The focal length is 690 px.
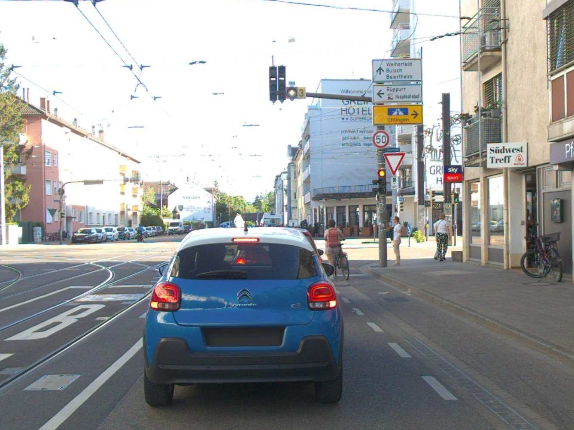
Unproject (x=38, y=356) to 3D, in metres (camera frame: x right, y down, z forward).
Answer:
(-2.94, 1.60, 8.34)

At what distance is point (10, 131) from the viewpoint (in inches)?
2343

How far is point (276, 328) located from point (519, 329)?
487 centimetres

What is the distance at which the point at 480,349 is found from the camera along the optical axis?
834cm

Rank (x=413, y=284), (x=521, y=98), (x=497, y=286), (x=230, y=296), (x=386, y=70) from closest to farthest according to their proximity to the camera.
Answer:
(x=230, y=296) → (x=497, y=286) → (x=413, y=284) → (x=521, y=98) → (x=386, y=70)

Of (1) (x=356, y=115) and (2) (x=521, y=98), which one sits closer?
(2) (x=521, y=98)

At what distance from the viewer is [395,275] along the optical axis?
1865 cm

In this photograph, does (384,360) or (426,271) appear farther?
(426,271)

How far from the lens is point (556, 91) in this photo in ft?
46.7

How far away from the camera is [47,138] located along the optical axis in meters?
71.4

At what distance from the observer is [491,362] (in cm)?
759

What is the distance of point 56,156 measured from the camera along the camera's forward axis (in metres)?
74.4

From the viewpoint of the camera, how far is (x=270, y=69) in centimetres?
2300

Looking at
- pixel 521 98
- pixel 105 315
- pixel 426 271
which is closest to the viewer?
pixel 105 315

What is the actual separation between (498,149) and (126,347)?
1190 centimetres

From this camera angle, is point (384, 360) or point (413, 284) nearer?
point (384, 360)

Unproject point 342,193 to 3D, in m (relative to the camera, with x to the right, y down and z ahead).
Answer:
(5.48, -1.97, 68.34)

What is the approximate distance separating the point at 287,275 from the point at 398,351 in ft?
11.1

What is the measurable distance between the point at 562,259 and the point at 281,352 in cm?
1099

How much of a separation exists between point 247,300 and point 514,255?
47.9ft

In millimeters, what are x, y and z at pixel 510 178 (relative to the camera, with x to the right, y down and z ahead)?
(6094, -936, 18684)

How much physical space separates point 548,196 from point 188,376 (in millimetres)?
13137

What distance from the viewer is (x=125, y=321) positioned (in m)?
11.1
